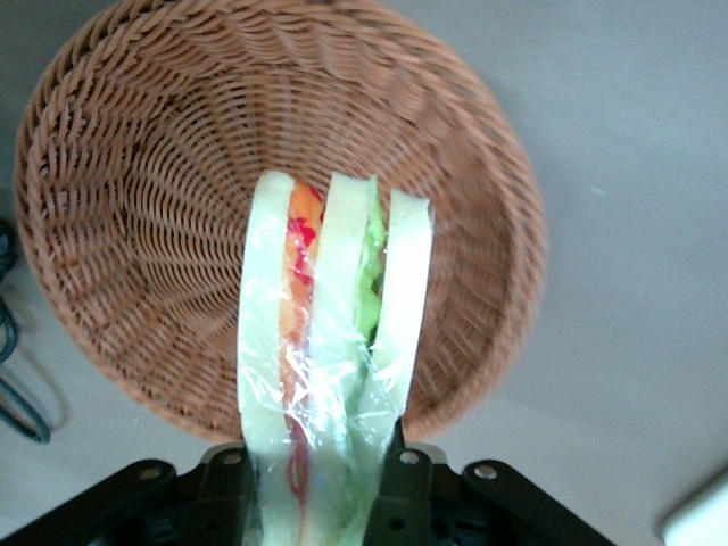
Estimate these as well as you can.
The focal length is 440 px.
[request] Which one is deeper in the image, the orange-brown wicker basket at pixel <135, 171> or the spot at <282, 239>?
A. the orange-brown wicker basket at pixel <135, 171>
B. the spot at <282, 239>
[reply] A. the orange-brown wicker basket at pixel <135, 171>
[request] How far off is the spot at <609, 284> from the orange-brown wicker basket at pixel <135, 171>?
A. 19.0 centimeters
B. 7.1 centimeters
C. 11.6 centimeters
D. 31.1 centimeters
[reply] D. 31.1 centimeters
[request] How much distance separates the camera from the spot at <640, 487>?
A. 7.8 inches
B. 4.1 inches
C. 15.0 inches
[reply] C. 15.0 inches
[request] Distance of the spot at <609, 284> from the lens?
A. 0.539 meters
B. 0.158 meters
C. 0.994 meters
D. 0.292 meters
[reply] D. 0.292 meters
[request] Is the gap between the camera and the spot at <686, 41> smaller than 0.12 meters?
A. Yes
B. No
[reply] B. No
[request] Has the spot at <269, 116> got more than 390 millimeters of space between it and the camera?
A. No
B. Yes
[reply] A. No
